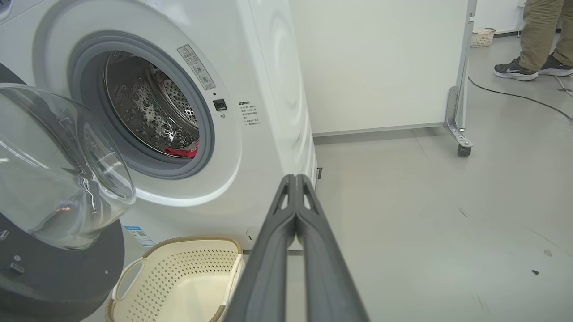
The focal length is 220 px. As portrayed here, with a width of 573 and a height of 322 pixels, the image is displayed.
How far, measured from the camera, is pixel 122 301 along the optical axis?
0.486 metres

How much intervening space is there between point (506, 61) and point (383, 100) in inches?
59.38

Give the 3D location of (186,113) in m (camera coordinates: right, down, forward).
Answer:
(-0.319, -0.206, 0.709)

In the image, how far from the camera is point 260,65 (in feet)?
1.200

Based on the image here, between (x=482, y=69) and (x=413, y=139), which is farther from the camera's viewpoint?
(x=482, y=69)

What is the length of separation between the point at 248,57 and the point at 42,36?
404 millimetres

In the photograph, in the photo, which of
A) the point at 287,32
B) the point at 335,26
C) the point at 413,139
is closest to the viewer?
the point at 287,32

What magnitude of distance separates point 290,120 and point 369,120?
0.582 m

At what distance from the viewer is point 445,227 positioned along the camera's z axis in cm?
62.0

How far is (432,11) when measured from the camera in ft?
2.322

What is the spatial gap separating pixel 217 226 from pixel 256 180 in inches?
8.72

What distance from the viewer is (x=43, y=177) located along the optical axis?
0.273 m

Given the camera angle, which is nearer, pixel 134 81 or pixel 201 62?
pixel 201 62

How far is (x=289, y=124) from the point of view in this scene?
517 mm

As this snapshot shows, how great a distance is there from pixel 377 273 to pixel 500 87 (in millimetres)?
1459

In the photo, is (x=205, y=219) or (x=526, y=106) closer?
(x=205, y=219)

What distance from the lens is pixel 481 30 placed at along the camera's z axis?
191.0 cm

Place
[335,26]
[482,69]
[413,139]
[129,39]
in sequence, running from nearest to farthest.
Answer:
[129,39] < [335,26] < [413,139] < [482,69]

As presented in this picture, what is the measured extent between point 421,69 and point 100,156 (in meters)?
1.012

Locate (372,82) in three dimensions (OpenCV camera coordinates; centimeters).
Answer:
(34.2, -37.7, 87.5)

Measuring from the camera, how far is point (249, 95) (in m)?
0.379

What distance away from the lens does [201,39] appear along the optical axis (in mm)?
337

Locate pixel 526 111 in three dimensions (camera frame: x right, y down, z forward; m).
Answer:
(1.155, -0.320, 1.010)
